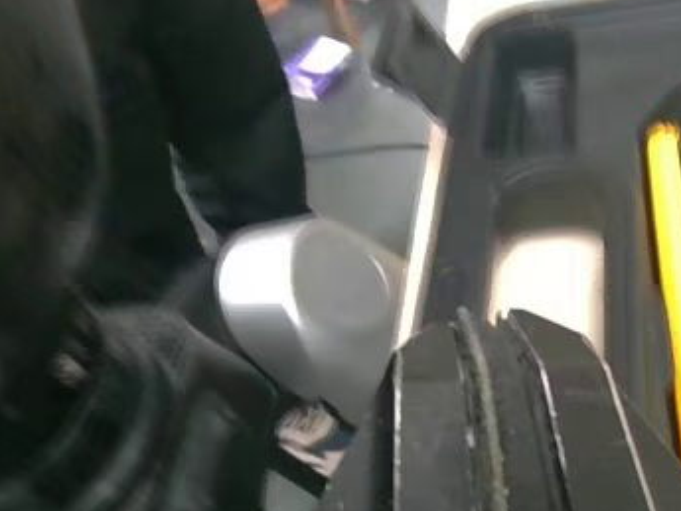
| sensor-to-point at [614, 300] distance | 163 mm |
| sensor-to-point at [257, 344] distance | 378 mm |
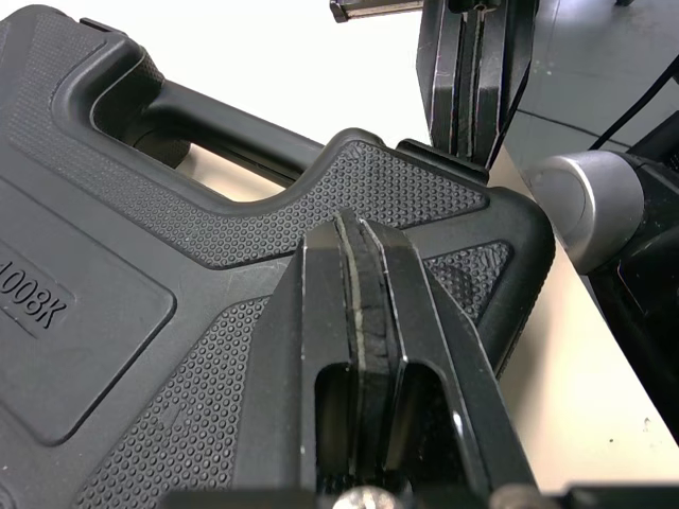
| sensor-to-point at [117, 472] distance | 82 mm |
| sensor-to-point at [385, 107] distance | 206 mm |
